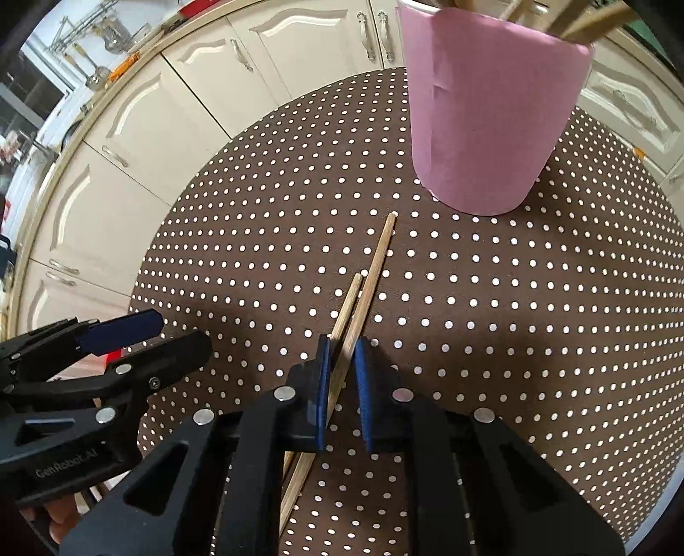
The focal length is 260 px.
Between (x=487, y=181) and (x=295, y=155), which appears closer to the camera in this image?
(x=487, y=181)

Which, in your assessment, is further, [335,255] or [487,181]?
[335,255]

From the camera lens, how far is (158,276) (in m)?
0.180

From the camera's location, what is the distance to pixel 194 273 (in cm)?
16.9

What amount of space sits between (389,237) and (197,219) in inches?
5.87

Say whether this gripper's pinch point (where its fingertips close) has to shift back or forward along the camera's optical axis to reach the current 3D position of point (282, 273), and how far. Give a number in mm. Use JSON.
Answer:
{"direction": "forward", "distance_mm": 20}

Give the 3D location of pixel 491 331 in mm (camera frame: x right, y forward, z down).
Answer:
(74, 113, 26)

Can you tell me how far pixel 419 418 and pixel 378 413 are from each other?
0.042ft

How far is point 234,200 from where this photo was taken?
0.178 m

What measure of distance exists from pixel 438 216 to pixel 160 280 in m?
0.207

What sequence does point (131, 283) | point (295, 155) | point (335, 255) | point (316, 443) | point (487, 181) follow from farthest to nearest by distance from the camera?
point (131, 283) → point (295, 155) → point (335, 255) → point (487, 181) → point (316, 443)

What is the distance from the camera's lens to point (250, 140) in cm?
19.6

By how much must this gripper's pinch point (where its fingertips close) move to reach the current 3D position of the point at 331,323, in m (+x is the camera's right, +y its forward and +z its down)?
(-0.006, 0.005, -0.013)

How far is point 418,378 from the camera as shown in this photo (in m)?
0.116

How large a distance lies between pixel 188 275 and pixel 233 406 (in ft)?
0.323

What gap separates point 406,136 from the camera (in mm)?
157

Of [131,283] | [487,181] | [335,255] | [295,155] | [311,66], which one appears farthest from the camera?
[131,283]

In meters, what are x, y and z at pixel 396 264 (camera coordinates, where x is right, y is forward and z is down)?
(0.029, 0.134, -0.007)

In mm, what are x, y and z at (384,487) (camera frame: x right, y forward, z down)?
(22, 102, 106)

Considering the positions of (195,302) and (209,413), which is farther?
(195,302)

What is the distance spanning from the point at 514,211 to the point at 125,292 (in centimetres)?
122.4

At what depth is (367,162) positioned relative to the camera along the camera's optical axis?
0.519 feet

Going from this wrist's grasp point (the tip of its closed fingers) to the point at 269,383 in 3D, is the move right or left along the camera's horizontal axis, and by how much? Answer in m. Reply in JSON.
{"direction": "left", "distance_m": 0.040}

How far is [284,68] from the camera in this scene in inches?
22.45

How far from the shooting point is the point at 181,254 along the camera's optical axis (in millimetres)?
178

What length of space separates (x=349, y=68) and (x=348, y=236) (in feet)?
2.079

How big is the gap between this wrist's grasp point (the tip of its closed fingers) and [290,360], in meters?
0.029
